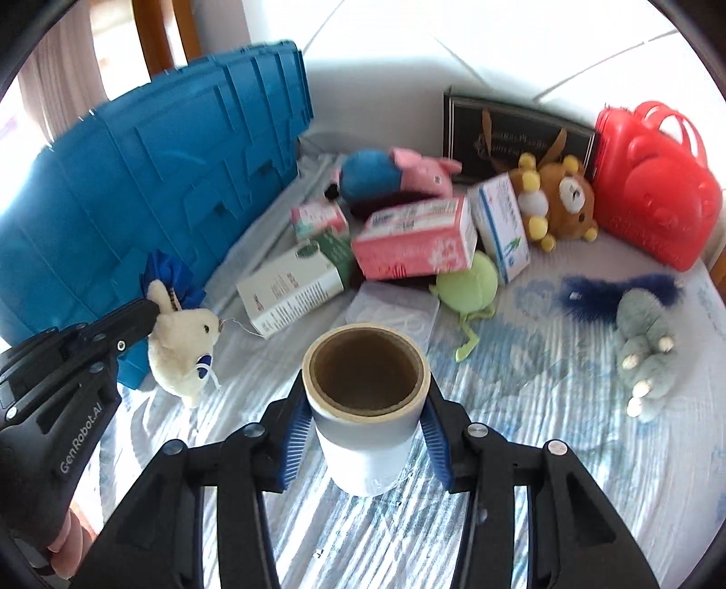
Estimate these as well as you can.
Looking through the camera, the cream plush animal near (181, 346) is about 128 mm away.
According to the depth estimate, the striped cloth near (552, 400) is 222 mm from the camera.
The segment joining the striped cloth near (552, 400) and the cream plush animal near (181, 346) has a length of 314 mm.
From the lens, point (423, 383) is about 89 mm away.
